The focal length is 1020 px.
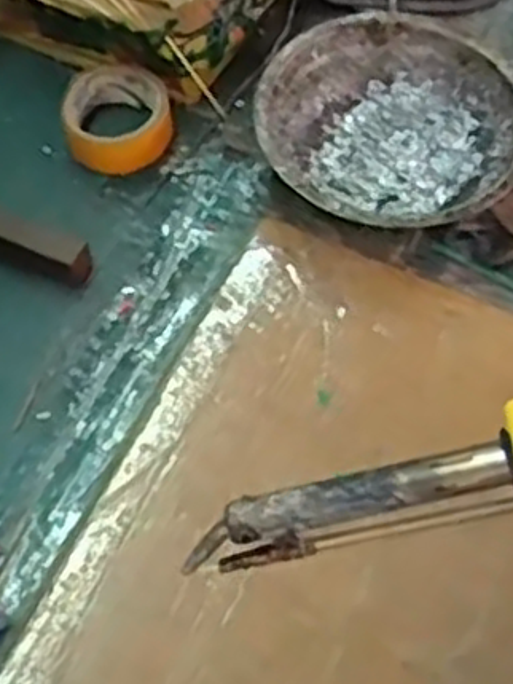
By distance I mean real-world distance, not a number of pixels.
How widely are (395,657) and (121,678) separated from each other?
0.326 ft

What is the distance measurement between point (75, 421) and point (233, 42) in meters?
0.207

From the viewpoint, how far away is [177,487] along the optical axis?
42.5 cm

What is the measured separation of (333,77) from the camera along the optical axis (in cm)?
51.1

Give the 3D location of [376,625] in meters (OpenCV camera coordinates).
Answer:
(0.044, 0.103, 0.402)

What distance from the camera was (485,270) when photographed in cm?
47.4

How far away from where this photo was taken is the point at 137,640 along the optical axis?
399 millimetres

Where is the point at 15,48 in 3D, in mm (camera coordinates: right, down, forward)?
(-133, -161, 544)

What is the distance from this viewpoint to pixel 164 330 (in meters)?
0.464

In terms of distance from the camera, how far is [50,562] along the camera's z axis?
41.7cm

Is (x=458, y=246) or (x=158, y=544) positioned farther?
(x=458, y=246)

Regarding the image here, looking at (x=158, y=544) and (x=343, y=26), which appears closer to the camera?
(x=158, y=544)

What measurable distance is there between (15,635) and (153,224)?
0.191 metres

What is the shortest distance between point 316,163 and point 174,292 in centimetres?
9.8

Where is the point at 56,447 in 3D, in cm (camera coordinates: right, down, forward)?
(-8.4, 4.3, 44.0)

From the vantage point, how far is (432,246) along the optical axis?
1.582 ft

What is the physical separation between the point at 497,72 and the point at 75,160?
0.706ft

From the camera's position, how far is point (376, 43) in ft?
1.666

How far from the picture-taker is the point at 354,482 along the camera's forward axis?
31.1 centimetres

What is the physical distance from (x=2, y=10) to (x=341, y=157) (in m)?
0.198
